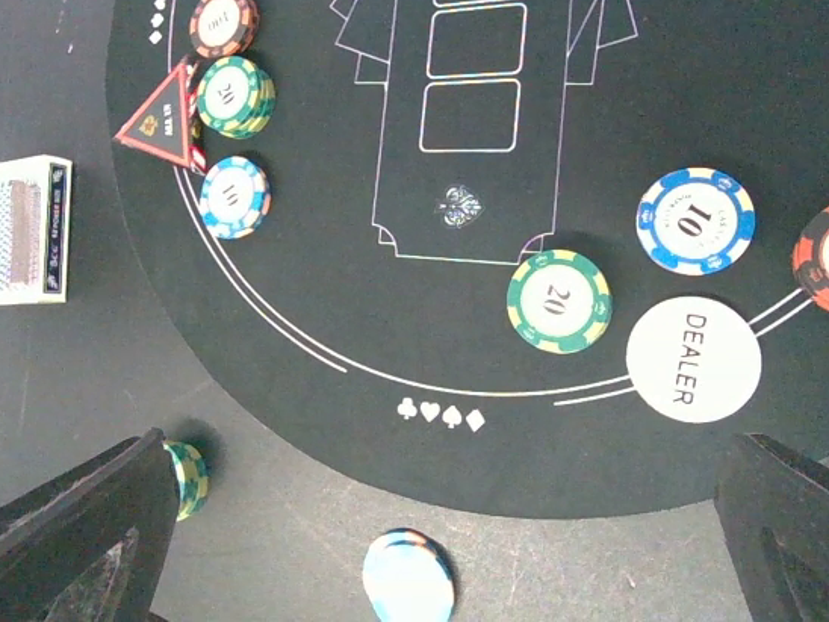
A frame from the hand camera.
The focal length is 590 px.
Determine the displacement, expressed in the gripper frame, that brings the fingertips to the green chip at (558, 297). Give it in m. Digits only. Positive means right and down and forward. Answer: 0.045, 0.042, 0.130
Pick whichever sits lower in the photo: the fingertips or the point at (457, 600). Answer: the point at (457, 600)
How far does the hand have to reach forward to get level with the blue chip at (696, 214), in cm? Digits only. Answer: 13.4
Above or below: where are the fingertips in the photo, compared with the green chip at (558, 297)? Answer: below
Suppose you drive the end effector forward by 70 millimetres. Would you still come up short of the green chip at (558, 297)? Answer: yes
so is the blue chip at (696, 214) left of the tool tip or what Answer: no
